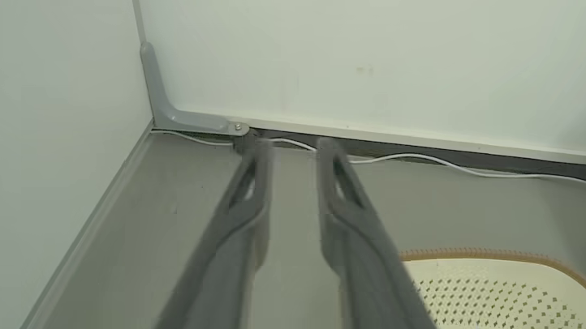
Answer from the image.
| point x=538, y=247 z distance from camera | 65.5cm. |
| point x=486, y=74 distance from point x=584, y=210 | 30.8cm. |
| sensor-to-point x=144, y=273 distance | 57.5cm. |
